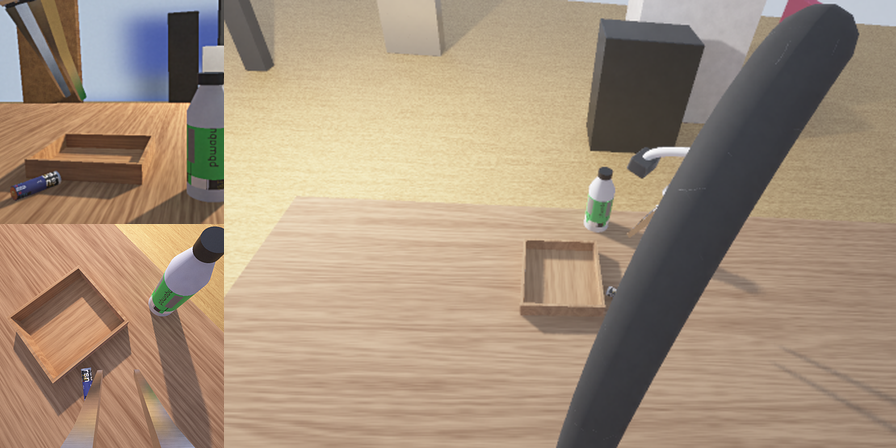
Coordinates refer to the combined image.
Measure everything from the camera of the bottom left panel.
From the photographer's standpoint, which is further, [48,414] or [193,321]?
[193,321]

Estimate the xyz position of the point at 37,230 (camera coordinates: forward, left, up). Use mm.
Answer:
(305, 177, 251)

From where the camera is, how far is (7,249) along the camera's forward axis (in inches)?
11.71

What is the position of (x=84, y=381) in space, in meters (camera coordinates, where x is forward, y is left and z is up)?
(0.225, 0.049, -0.080)

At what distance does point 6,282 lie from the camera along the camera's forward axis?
0.283m

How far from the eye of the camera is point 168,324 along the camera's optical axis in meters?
0.258

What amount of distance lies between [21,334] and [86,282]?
161mm

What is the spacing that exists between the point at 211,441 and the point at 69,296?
374 mm

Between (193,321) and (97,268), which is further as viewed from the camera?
(97,268)

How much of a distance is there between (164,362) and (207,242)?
18.6cm

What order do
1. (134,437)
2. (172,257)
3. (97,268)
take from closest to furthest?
(134,437)
(97,268)
(172,257)

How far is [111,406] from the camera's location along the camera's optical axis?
23.4 cm

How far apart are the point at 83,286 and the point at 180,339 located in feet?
0.745

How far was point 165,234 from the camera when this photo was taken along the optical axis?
1009mm

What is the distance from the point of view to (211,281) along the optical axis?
3.051ft

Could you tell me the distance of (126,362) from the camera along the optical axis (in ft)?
0.810

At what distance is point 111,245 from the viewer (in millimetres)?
294
